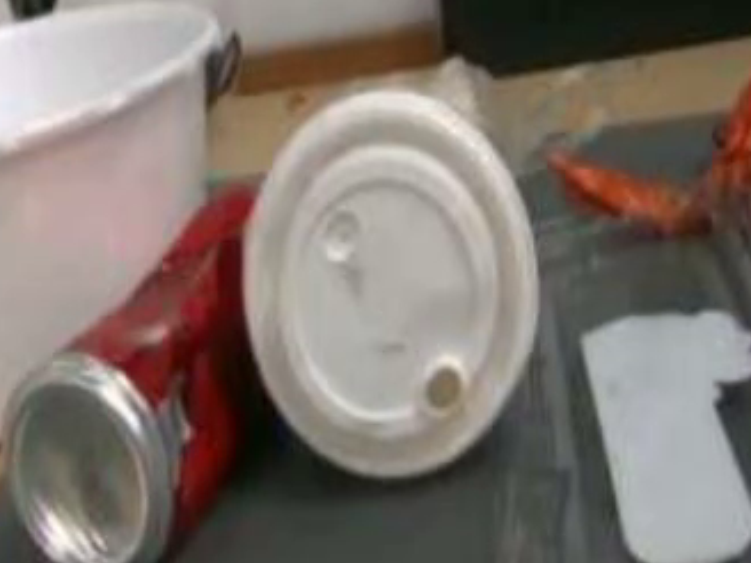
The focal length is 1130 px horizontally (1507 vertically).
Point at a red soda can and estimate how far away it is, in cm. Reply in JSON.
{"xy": [124, 435], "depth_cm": 31.7}
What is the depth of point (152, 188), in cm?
42.1
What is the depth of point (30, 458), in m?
0.33
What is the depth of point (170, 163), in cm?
42.7
